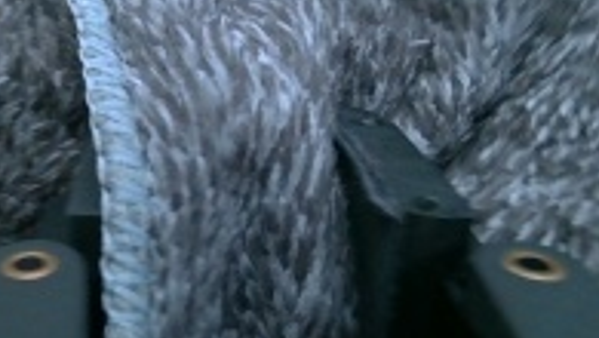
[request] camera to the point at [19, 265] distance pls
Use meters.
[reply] Approx. 0.071 meters
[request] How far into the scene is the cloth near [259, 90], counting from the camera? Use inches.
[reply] Approx. 3.8 inches
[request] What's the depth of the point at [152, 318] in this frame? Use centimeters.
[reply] Approx. 7.7 centimeters
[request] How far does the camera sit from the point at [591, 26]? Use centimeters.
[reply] Approx. 12.4 centimeters
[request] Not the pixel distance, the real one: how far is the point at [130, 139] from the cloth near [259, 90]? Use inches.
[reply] Approx. 0.8 inches
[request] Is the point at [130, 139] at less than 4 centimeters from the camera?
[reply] No
